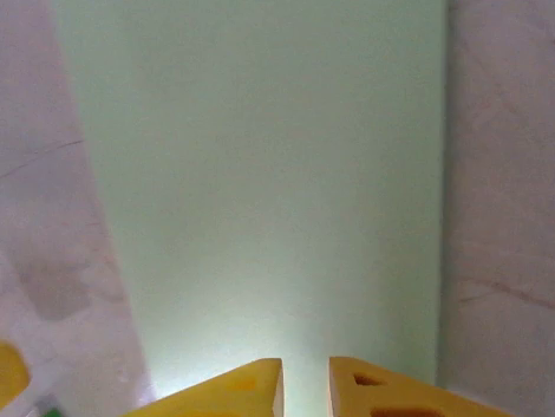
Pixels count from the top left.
The camera depth at the spot at x=41, y=230 is 16.5 cm.
From the viewpoint of this photo, the spot at x=183, y=219 is 11.8 cm away.
Between the spot at x=516, y=320 and the spot at x=286, y=254, the one closer to the camera is the spot at x=516, y=320.
Given the spot at x=111, y=201 and the spot at x=36, y=298, the farther one from the lens is the spot at x=36, y=298.
The depth of the spot at x=86, y=324 is 17.4 cm.
In the real scene, the spot at x=516, y=320 and the spot at x=86, y=324 are separated by 14.9 cm, point to point.
